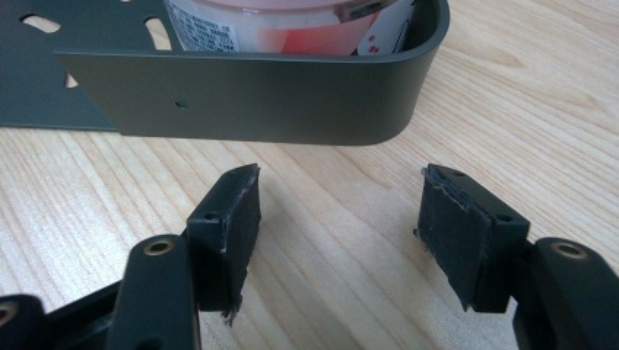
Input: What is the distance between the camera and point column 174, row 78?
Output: 9.9cm
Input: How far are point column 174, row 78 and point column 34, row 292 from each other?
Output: 8.0cm
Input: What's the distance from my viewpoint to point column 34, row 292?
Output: 9.8cm
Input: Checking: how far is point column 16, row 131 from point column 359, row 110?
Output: 13.9cm
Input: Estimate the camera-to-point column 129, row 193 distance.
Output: 11.5cm
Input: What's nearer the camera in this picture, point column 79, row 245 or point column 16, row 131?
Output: Point column 79, row 245
